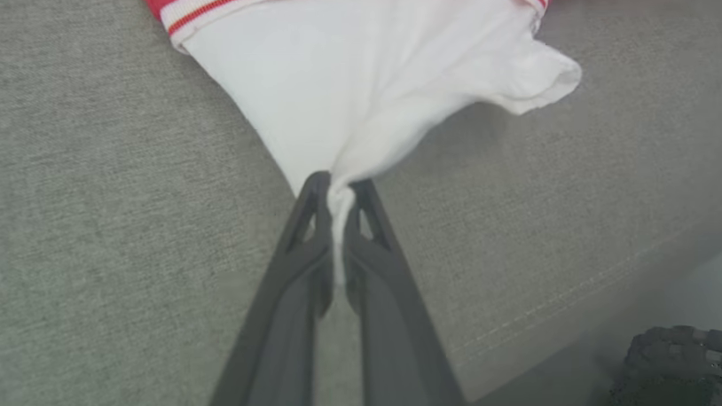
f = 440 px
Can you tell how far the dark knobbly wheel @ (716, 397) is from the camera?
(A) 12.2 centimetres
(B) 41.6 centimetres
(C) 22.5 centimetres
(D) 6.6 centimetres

B

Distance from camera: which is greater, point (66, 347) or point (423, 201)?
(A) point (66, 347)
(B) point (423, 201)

B

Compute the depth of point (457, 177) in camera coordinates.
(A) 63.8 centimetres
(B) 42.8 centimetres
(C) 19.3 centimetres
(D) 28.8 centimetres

C

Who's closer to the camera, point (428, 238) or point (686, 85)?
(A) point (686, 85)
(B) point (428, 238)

B

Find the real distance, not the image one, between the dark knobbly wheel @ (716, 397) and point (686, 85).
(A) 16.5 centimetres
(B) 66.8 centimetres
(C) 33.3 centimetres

C

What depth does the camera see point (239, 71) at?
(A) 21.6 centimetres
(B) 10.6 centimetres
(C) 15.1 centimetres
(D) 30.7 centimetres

C

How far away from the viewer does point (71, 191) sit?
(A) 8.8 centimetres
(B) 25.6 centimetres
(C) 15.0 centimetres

C

